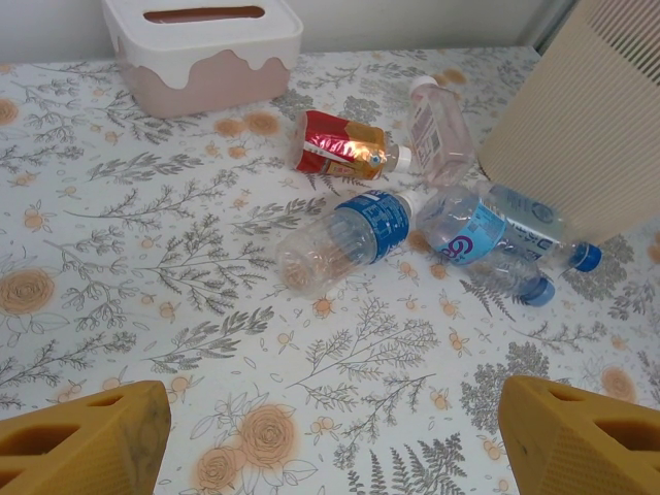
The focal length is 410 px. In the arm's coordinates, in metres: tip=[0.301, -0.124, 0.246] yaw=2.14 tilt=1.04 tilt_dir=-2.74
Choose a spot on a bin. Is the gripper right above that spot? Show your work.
Bin: at (588, 112)
Going straight down, the gripper lands at: (246, 474)
Offset right in the image: about 0.295 m
Offset up in the image: about 0.310 m
Image right, in the arm's axes = (cos(yaw), sin(yaw)) = (cos(2.14), sin(2.14)) = (-0.539, 0.842)
Image up, in the arm's axes = (-sin(yaw), cos(yaw)) = (-0.842, -0.539)
Move = offset right * image right + offset up * image up = 0.295 * (-0.539, 0.842) + 0.310 * (-0.842, -0.539) = (-0.420, 0.081) m
Goal = tip + move = (0.301, -0.124) + (-0.420, 0.081) = (-0.119, -0.043) m
Distance to move = sqrt((-0.420)^2 + 0.081^2) = 0.428 m
Lined up (within 0.02 m)? 0.428 >= 0.02, so no
